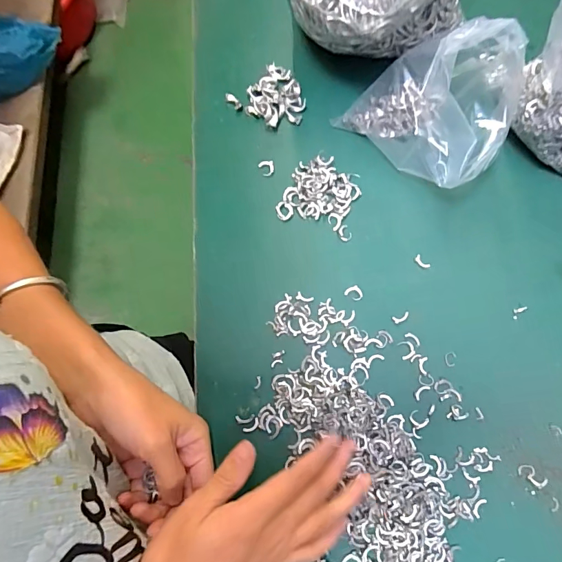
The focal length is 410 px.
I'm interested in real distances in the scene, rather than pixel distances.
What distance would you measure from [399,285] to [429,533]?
19.1 cm

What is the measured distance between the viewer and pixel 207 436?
28.6cm

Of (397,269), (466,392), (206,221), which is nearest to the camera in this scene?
(466,392)

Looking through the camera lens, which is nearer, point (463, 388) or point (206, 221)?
point (463, 388)

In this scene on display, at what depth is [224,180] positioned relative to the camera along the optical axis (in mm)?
389

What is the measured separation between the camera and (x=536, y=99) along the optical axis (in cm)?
32.1

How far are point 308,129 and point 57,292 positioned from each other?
250 millimetres

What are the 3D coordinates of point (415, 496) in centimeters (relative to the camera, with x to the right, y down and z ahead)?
(9.9, 15.9, 27.9)

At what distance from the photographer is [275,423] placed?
0.310 m

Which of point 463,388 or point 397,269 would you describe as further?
point 397,269

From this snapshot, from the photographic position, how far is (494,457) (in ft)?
0.935

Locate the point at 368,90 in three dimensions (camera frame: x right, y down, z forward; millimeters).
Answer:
(79, -165, 378)

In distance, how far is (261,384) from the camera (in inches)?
12.66

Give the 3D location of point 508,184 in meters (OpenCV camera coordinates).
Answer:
(0.199, -0.083, 0.352)

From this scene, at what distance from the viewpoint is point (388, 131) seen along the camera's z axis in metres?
0.378

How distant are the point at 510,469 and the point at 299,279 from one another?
22.1 centimetres

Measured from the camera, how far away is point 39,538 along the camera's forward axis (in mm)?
176

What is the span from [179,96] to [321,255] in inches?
46.08

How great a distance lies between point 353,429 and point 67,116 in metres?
1.402

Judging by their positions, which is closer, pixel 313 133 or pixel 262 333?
pixel 262 333

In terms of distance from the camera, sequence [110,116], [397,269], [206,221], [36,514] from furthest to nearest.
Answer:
[110,116] → [206,221] → [397,269] → [36,514]

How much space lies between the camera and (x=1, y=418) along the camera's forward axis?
175 millimetres

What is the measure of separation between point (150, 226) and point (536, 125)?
1037 millimetres
